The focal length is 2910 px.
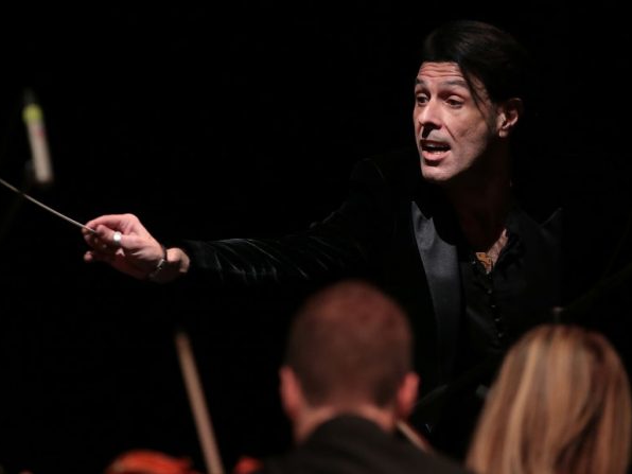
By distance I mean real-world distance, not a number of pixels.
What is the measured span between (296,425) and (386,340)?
0.67 ft

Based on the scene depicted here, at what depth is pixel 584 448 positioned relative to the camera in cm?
521

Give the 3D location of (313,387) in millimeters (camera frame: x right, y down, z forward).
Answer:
(-4, 230, 4449)

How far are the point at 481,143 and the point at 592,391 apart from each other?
2.79 meters

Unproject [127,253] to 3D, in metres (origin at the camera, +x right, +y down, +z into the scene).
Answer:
(-0.47, 0.04, 7.31)

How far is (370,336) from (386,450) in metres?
0.37

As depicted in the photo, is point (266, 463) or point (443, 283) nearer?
point (266, 463)

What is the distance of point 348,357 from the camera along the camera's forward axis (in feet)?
14.6

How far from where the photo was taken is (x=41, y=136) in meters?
4.95

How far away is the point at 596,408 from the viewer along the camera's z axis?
525 cm

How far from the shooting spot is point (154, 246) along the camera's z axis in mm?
7395

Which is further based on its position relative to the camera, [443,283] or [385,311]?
[443,283]

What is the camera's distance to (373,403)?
175 inches

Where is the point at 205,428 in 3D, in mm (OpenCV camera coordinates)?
(-168, 292, 4424)

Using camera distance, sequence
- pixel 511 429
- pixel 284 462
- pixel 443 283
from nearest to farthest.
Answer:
pixel 284 462
pixel 511 429
pixel 443 283

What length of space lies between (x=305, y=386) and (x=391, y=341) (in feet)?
0.62

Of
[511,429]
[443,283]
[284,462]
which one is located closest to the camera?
[284,462]

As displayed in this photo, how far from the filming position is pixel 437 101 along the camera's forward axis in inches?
314

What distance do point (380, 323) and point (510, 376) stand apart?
728 mm

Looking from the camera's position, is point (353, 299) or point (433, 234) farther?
point (433, 234)

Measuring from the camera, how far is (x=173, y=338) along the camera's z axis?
29.5 ft

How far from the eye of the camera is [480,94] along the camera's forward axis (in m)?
8.03

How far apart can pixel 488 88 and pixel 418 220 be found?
1.39 feet
